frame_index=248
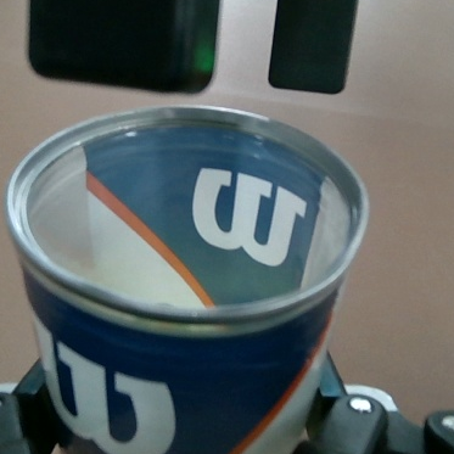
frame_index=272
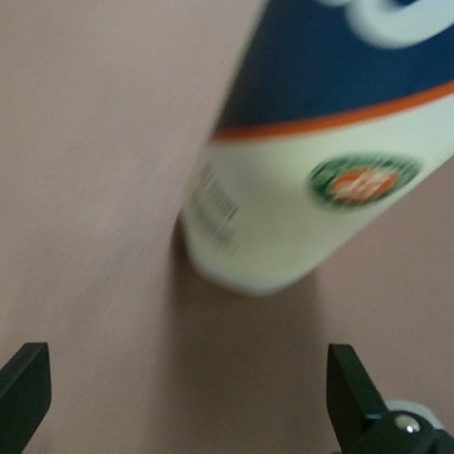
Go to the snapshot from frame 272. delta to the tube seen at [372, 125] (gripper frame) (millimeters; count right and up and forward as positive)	47, 82, -44
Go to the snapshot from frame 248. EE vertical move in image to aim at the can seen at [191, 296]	up
